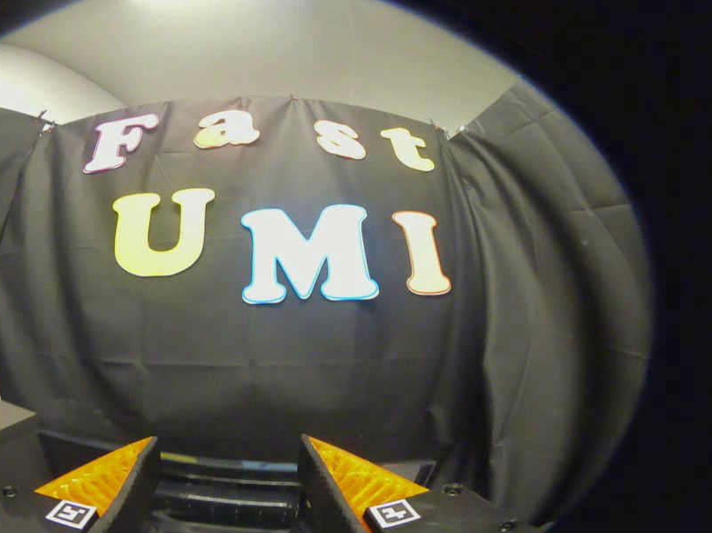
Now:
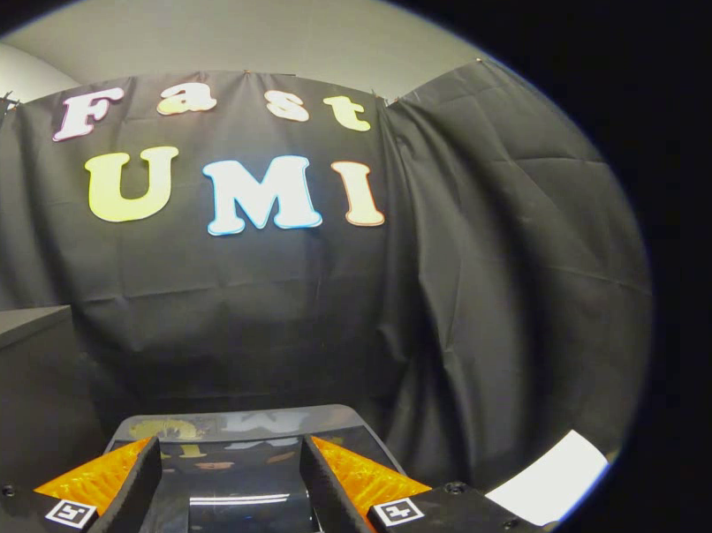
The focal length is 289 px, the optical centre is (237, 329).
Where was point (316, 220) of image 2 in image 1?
[372, 290]
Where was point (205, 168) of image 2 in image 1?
[244, 218]
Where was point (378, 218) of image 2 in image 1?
[444, 284]
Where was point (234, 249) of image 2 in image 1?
[271, 321]
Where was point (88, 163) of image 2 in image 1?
[117, 203]
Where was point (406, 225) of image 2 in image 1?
[474, 291]
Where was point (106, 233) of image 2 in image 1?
[131, 288]
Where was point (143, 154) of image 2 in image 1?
[175, 197]
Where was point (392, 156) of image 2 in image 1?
[459, 202]
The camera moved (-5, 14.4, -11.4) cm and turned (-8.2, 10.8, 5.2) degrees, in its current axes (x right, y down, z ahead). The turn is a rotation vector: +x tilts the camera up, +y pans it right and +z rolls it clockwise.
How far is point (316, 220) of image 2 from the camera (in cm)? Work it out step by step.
Match in image 1: (372, 290)
Lens distortion: too large to triangulate
Depth by eye ≈ 83.5 cm
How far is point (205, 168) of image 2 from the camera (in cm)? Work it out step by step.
Match in image 1: (244, 218)
Lens distortion: too large to triangulate
Depth by eye ≈ 79.3 cm
